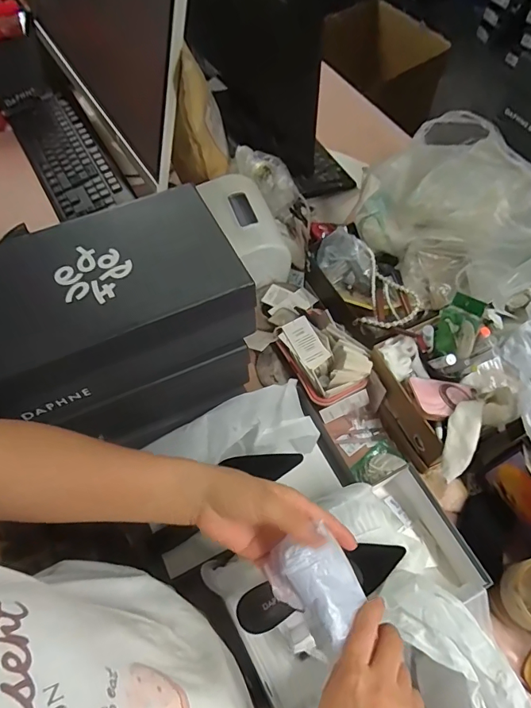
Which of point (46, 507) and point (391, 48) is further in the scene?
point (391, 48)

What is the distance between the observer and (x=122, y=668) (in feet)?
0.837

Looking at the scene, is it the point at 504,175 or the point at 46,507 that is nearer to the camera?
the point at 46,507

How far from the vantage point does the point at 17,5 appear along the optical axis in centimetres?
94.4

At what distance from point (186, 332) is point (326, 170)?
63.0 centimetres

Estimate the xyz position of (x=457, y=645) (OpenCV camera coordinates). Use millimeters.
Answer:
(203, 307, 419)

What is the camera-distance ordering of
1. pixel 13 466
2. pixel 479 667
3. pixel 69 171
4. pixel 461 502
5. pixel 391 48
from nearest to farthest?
pixel 13 466, pixel 479 667, pixel 461 502, pixel 69 171, pixel 391 48

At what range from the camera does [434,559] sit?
577mm

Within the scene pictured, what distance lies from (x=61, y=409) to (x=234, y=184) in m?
0.472

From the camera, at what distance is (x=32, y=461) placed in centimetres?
35.2

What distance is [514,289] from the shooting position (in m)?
0.590

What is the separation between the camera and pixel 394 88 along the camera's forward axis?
1541 millimetres

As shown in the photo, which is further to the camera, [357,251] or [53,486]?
[357,251]

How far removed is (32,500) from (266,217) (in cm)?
55.0

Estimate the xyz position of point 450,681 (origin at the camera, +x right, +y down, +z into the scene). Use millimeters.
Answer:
(212, 375, 451)

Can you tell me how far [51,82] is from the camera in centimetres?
105.3

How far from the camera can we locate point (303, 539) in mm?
337

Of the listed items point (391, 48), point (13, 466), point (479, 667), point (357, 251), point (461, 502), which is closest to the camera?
point (13, 466)

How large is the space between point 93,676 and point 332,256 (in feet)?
2.137

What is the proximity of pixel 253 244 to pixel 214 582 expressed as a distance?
50.0cm

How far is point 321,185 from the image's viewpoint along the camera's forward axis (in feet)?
3.084

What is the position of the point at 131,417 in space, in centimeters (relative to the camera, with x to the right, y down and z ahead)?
(-16.9, 8.4, 57.4)

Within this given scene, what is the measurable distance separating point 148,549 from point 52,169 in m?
0.773
